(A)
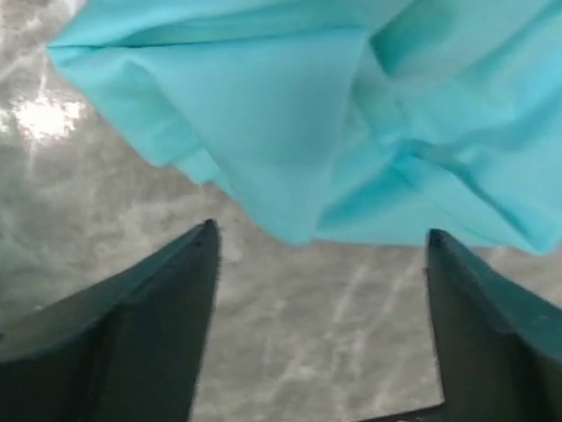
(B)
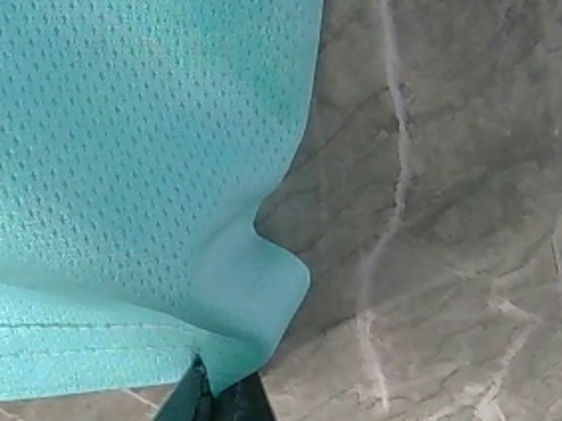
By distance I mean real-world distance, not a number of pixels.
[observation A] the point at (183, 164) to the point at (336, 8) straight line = 101 mm.
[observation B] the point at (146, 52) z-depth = 99 mm.
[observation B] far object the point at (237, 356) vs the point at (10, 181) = The point at (237, 356).
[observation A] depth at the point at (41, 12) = 235 mm.
